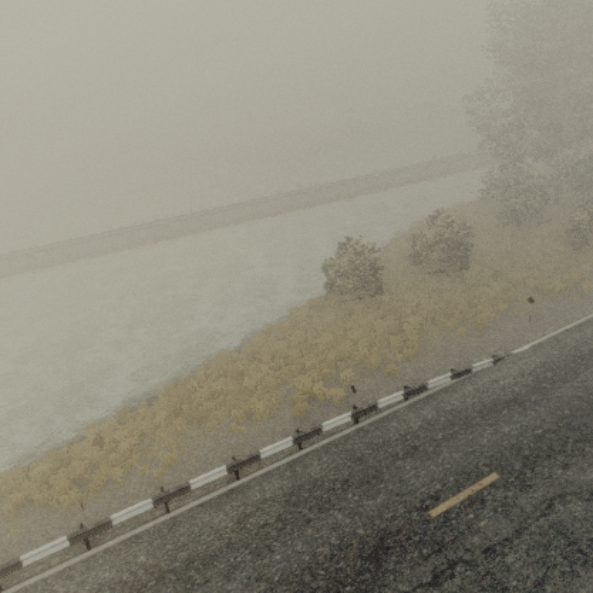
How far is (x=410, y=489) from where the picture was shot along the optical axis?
40.2 feet

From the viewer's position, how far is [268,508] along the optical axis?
1224 centimetres

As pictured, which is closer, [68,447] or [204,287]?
[68,447]

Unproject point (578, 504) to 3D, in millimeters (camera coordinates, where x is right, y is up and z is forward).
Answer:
(6575, -4802, 11427)

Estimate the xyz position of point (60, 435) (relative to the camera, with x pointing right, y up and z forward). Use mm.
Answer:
(-8536, -4955, 16608)

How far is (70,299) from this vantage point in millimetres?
29563

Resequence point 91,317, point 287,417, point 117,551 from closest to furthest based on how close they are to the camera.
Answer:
point 117,551
point 287,417
point 91,317

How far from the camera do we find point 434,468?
1278cm

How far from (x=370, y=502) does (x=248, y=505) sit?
3155 millimetres

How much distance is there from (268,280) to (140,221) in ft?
84.1

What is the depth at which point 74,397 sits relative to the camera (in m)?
19.0

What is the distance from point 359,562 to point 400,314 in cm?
1201

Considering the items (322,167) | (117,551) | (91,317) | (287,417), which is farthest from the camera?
(322,167)

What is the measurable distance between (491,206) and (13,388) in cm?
3300

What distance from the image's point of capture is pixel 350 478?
12813 millimetres

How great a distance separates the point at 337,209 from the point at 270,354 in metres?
25.1

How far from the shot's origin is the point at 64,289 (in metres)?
31.5

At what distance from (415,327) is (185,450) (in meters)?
10.7

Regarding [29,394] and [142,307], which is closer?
[29,394]

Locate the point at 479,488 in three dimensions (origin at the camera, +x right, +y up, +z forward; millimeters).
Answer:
(4559, -4736, 12059)

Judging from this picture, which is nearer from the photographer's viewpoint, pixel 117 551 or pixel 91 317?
pixel 117 551
